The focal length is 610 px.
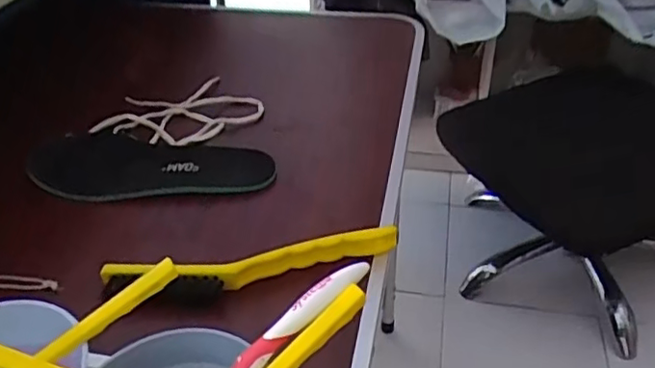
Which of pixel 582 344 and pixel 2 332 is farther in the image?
pixel 582 344

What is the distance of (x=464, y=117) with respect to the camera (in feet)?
3.621

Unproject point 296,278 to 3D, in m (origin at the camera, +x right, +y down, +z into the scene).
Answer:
(-0.024, 0.072, 0.458)

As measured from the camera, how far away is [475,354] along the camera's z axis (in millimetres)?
1065

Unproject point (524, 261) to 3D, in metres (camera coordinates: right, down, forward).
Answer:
(0.381, 0.150, 1.175)

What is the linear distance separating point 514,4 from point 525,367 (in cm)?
68.6

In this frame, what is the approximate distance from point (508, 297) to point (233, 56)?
70.0 cm

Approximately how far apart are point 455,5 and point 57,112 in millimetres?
789

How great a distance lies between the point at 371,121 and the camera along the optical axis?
1.043 m

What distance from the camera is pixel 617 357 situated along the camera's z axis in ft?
3.510

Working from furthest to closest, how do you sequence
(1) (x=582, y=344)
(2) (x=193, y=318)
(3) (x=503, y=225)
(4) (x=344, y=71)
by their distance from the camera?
(3) (x=503, y=225) → (1) (x=582, y=344) → (4) (x=344, y=71) → (2) (x=193, y=318)

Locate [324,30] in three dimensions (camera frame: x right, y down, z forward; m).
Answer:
(-0.005, -0.209, 0.828)

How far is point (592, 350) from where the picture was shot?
1.070 m

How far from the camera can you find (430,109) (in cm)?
154.5

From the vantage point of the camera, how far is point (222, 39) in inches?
35.56

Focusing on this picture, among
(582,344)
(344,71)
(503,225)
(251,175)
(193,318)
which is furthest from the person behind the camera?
(503,225)

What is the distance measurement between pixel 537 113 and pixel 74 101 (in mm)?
840

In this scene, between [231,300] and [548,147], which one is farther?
[548,147]

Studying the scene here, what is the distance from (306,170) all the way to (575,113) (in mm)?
819

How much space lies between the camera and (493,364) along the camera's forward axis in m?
1.049

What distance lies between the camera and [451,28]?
1.164 m

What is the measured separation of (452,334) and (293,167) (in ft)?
2.173

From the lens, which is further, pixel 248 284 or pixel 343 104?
pixel 343 104
